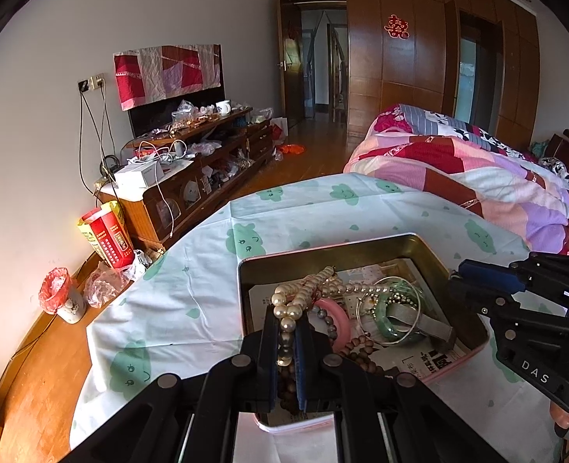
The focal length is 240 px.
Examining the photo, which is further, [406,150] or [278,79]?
[278,79]

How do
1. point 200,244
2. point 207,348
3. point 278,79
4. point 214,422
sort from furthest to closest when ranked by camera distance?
1. point 278,79
2. point 200,244
3. point 207,348
4. point 214,422

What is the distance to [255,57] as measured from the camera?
6.784 feet

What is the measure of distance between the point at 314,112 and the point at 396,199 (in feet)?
14.431

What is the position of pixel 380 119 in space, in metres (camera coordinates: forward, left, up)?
(1.398, -0.640, 0.764)

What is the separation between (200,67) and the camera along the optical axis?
132.1cm

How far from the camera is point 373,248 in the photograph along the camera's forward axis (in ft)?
0.797

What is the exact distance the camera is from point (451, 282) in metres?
0.134

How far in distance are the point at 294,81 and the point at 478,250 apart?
3537 millimetres

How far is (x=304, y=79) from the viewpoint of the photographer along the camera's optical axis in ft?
11.297

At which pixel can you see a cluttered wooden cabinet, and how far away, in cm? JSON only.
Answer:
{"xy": [203, 177], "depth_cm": 135.4}

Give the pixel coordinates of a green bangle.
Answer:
(396, 322)

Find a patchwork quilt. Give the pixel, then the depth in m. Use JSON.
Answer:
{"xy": [476, 177], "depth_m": 0.566}

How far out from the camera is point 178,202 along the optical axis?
115.6 centimetres

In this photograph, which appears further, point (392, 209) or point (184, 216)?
point (184, 216)

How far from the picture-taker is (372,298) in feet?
0.734

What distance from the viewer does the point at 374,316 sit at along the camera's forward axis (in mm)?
209

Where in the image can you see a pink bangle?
(337, 322)

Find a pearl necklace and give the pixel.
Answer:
(292,306)

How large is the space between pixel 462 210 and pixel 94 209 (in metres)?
1.532

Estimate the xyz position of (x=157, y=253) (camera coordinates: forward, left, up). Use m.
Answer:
(1.138, 0.673, -0.108)

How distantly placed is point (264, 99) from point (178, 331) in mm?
2801

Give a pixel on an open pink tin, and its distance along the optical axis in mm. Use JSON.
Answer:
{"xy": [363, 244], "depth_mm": 235}
